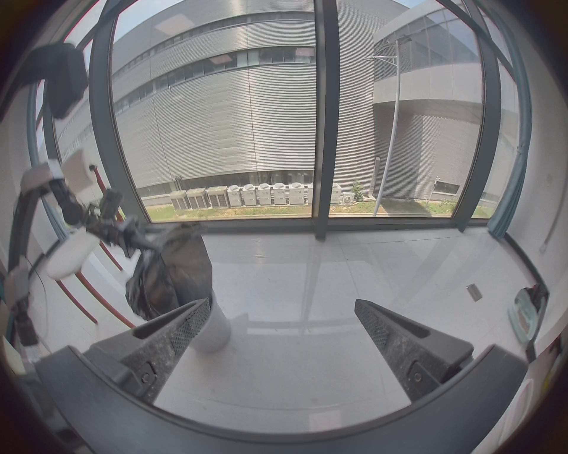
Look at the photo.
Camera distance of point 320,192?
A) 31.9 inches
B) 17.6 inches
A) 31.9 inches
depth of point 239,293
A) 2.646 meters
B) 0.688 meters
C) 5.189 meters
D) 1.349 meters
B) 0.688 meters
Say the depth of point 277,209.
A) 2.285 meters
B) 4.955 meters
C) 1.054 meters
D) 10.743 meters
C) 1.054 meters
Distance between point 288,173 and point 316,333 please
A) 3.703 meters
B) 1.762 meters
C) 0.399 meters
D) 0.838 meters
D) 0.838 meters
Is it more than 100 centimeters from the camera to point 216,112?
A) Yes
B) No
B) No
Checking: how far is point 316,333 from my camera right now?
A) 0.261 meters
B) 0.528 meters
B) 0.528 meters
